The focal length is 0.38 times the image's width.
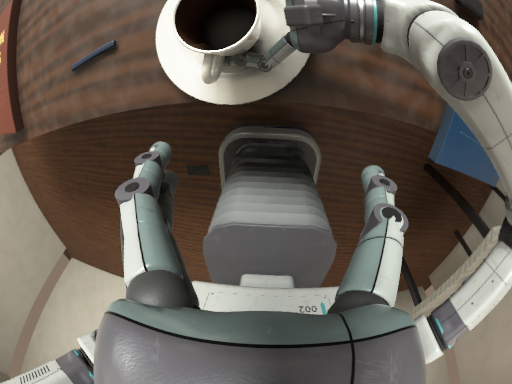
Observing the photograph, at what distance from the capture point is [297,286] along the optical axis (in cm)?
50.5

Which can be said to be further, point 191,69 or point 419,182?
point 419,182

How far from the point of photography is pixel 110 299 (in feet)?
6.931

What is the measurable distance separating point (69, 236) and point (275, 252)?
348.5 cm

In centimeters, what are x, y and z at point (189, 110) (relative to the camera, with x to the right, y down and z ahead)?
(-37.4, -45.8, 98.0)

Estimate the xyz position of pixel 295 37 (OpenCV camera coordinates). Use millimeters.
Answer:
(40, -158, 151)

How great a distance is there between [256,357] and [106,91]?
1.384 ft

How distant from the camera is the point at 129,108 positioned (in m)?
0.276

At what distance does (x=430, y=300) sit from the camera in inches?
30.36

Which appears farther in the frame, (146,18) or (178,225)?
(178,225)

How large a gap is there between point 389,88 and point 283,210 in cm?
33.0

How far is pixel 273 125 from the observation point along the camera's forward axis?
866mm

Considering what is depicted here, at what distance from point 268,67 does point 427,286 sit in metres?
4.337

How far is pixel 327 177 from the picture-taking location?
46.48 inches

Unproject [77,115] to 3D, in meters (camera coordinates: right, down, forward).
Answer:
(-0.396, -0.170, 0.275)

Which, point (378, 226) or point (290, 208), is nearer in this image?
point (378, 226)

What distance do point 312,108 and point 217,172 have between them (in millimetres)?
690

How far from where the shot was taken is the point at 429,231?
1.446 metres

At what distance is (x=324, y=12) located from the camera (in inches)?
4.48

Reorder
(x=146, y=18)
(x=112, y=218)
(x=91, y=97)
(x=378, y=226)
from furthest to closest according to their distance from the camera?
1. (x=112, y=218)
2. (x=91, y=97)
3. (x=146, y=18)
4. (x=378, y=226)

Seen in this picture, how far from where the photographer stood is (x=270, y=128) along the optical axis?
83.7 cm

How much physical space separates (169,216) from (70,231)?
10.983ft

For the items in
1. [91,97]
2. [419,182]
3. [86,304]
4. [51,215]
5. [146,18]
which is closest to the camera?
[146,18]
